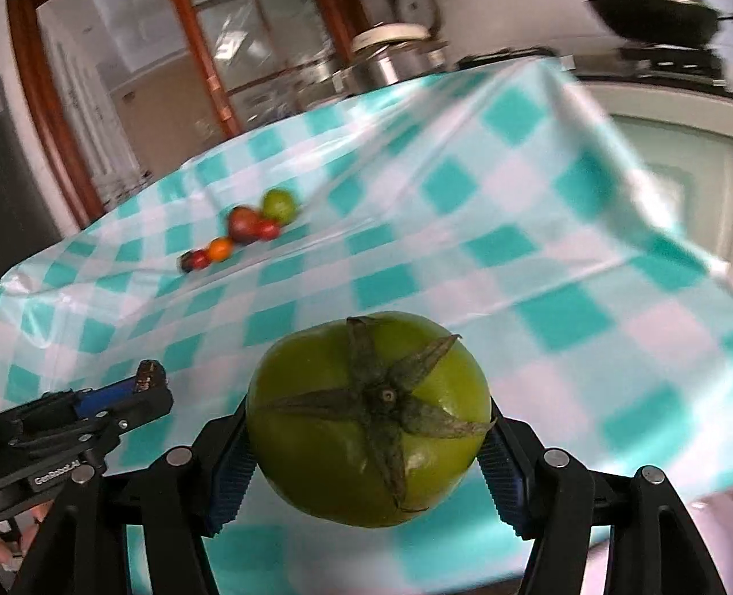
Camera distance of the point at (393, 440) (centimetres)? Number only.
6.6
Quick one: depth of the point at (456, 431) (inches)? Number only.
2.8
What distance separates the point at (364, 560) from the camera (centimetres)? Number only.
13.2
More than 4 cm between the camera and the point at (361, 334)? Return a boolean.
true
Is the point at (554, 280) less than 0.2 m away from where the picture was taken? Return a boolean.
false
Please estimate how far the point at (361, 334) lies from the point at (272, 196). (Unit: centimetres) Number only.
50.8
